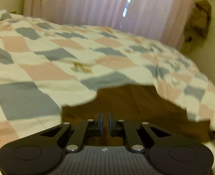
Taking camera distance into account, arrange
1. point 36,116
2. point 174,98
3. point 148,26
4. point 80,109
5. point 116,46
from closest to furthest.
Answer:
point 36,116
point 80,109
point 174,98
point 116,46
point 148,26

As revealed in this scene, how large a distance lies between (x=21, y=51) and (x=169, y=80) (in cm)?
66.4

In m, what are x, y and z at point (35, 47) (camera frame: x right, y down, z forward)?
(-0.320, -0.183, 0.392)

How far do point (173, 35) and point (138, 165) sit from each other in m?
1.958

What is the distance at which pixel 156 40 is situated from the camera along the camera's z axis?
58.94 inches

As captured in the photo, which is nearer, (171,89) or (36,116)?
(36,116)

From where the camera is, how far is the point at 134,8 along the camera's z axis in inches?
46.78

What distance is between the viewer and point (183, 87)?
17.60 inches

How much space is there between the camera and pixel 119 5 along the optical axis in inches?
45.69

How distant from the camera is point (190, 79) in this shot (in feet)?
1.768

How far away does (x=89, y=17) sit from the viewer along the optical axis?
1250mm

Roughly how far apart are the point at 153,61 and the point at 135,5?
1141mm

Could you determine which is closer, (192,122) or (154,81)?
(192,122)

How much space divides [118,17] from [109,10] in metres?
0.151

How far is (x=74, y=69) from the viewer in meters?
0.357

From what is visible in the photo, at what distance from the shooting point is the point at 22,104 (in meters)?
0.191

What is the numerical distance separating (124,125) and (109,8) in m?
1.543

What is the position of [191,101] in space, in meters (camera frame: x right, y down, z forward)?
(0.373, 0.058, 0.380)

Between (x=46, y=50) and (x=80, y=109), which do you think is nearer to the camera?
(x=80, y=109)

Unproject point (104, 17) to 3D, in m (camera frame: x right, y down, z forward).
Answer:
(-0.035, -0.945, 1.273)

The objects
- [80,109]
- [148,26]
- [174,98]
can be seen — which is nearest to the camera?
[80,109]

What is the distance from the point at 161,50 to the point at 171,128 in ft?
2.535

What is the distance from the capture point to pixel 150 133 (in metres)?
0.074
